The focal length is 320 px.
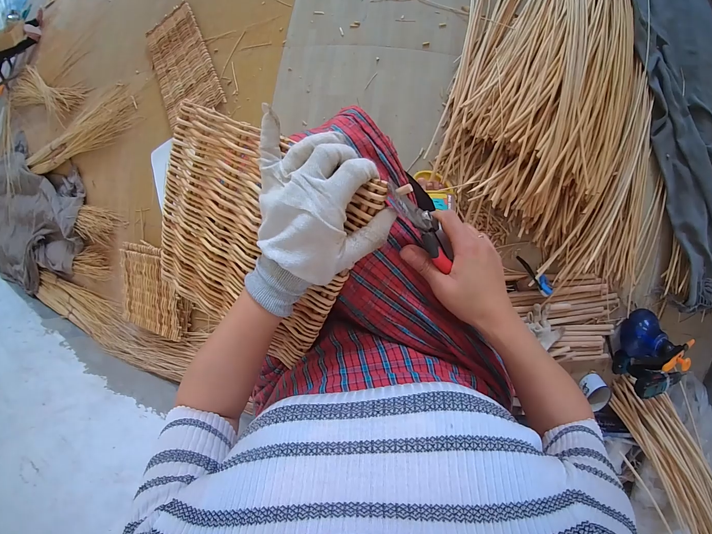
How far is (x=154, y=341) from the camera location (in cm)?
101.9

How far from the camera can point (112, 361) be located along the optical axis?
1.018 m

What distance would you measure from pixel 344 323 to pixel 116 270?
1.135 meters

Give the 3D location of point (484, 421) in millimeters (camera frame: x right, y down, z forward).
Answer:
(103, 123, 216)

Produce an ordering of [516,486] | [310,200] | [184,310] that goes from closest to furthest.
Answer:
1. [516,486]
2. [310,200]
3. [184,310]

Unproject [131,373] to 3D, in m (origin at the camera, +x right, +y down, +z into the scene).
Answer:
(-0.907, 0.431, 0.996)

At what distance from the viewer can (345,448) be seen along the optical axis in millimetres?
208

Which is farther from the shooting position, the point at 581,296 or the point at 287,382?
the point at 581,296

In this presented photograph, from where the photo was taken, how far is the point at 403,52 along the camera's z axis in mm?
669

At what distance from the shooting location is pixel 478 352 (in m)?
0.368

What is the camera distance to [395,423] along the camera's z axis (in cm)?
22.4

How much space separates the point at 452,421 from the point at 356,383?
142 millimetres

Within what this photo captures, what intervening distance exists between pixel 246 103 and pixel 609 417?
1.491m

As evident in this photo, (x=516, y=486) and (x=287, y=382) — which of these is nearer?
(x=516, y=486)

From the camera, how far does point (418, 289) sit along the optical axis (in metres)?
0.347

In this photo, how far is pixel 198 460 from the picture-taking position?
0.228 meters

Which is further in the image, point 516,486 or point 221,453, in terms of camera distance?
point 221,453

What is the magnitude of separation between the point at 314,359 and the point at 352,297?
4.22 inches

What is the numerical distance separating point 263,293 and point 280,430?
0.127 metres

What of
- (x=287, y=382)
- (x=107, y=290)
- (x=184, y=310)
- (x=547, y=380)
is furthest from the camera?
(x=107, y=290)

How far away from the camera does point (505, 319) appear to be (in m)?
0.307

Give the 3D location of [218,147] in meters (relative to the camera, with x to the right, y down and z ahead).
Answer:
(-0.152, -0.133, 0.311)

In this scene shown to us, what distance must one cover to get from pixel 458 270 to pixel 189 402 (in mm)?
337
